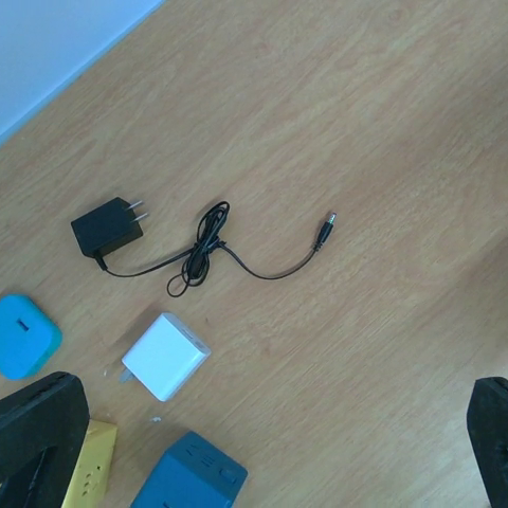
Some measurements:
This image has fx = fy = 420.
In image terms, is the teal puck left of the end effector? yes
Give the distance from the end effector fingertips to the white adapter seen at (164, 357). 25.2 cm
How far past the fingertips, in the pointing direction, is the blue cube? 11.1 cm
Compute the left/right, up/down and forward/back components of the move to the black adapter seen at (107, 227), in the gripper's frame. left 14.8 cm, then down 6.4 cm, then forward 25.4 cm
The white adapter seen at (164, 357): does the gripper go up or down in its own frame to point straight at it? down
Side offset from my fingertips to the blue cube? left 5.6 cm
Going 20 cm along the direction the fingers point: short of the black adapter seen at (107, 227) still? yes
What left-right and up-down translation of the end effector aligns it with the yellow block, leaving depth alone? left 14.3 cm, then down 22.0 cm
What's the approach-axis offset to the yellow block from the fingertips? 13.1 cm
